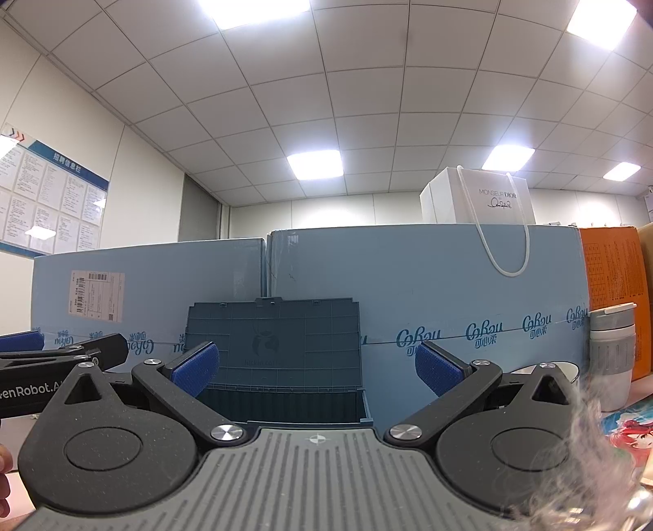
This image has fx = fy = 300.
Relative to the camera, the spot at pixel x=202, y=114 sits at a depth of 2.33 m.
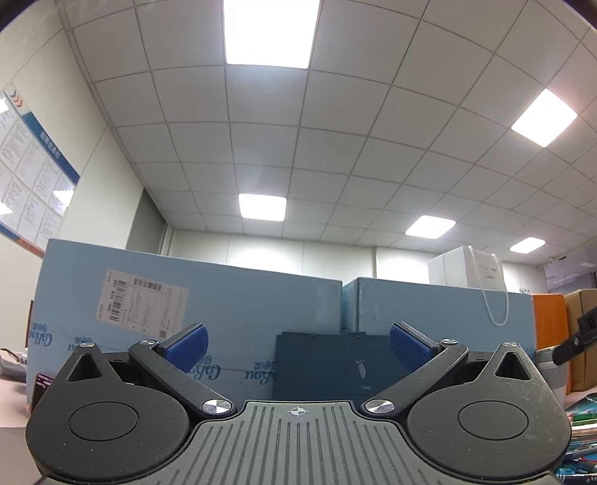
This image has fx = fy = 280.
Relative to the camera, the spot at pixel x=181, y=177 sits at a depth of 2.95 m.
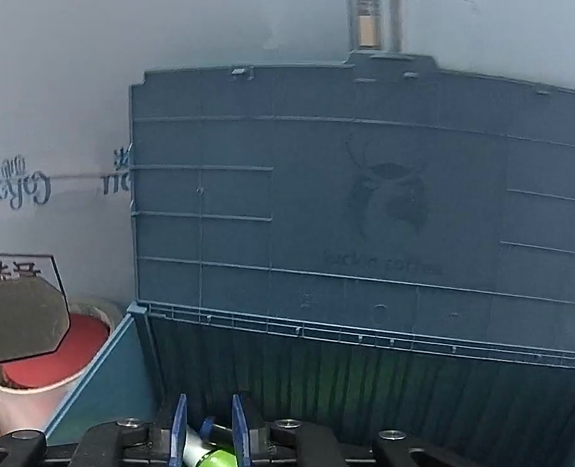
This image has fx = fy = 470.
Relative to the camera, the spot at pixel x=370, y=188 sits at a depth of 0.17 m.
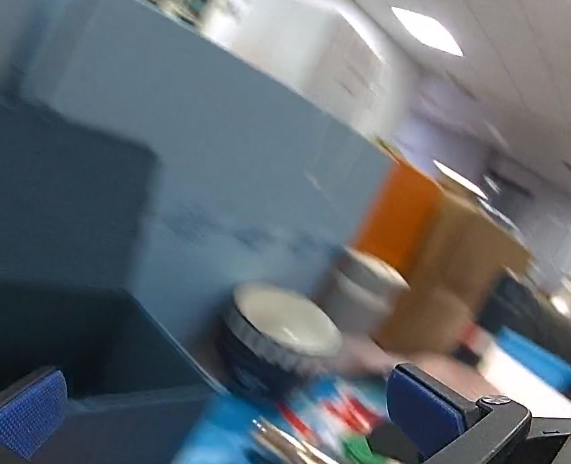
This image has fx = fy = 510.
Relative to the camera, the spot at pixel x=415, y=76 sits at a depth of 6.13 m.
